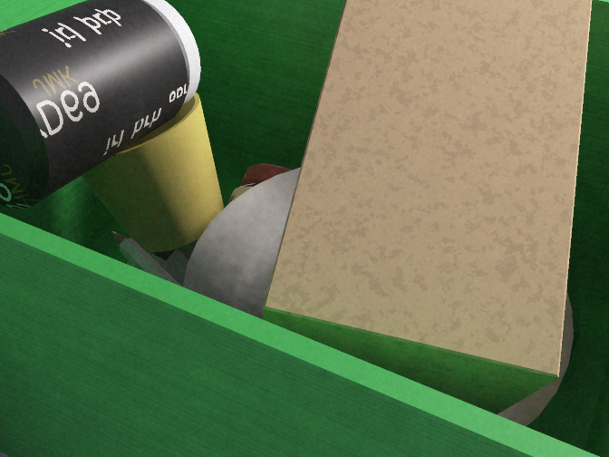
(1) Depth to the jar located at (57, 95), please. Give it in metres. Round it. Digits only.
Solution: 0.33
(2) Roughly how far is the jar located at (57, 95) from the cup located at (163, 183) in the actual scene, in metres? Round it. Digits only.
Solution: 0.10
(3) For this image, determine the depth of the point at (95, 339). Give it in metres. Round it. Digits only.
Solution: 0.27
